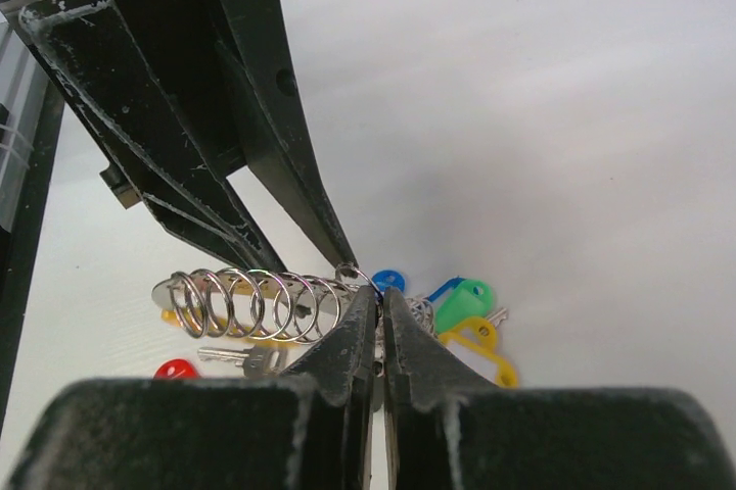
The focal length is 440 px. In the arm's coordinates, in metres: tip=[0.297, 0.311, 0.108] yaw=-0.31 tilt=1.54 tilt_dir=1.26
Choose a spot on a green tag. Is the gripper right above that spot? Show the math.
Green tag: pixel (468, 301)
Where the gripper would land: (402, 398)
Error right in the picture ≈ 0.042 m
Error up in the picture ≈ 0.053 m
Picture right, in the arm's axes = (cos(yaw), sin(yaw)) = (cos(-0.31), sin(-0.31)) = (0.952, -0.305)
Picture up, in the arm's axes = (-sin(yaw), cos(yaw)) = (0.305, 0.952)
Move = error right × picture right + error up × picture up = 0.042 × (0.952, -0.305) + 0.053 × (0.305, 0.952) = (0.056, 0.038) m
New position = tip + move = (0.297, 0.311) + (0.056, 0.038) = (0.353, 0.349) m
Distance to move = √(0.056² + 0.038²) = 0.068 m
Lined up (within 0.02 m)? 0.068 ≥ 0.02, so no
